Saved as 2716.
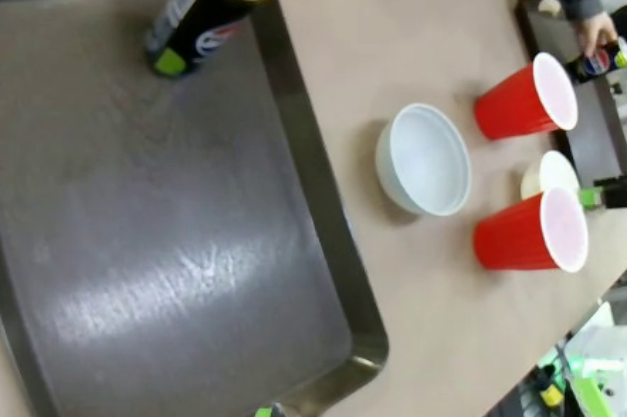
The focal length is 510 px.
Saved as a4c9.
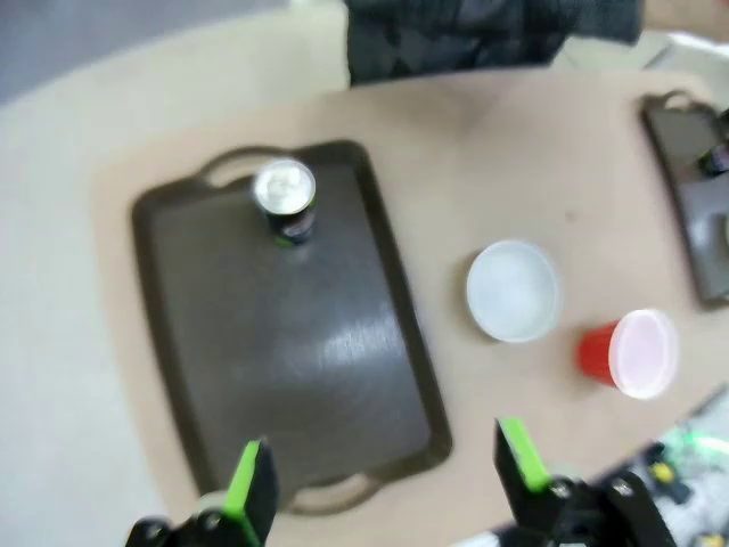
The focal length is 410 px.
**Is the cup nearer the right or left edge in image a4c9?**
Right.

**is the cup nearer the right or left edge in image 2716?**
Right.

